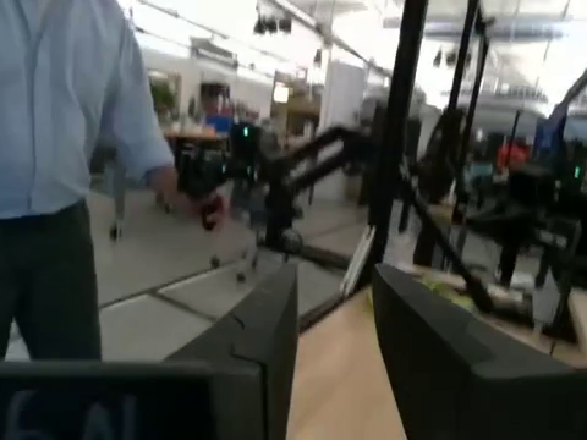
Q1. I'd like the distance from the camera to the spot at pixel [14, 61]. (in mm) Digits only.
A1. 531

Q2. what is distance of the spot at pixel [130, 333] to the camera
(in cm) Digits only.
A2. 202.4

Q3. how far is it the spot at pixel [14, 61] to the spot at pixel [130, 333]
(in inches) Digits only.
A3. 68.8

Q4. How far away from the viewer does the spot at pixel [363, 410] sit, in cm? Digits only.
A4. 41.0

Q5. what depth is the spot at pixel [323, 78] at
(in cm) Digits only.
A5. 473.8

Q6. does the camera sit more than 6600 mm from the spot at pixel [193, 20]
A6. no

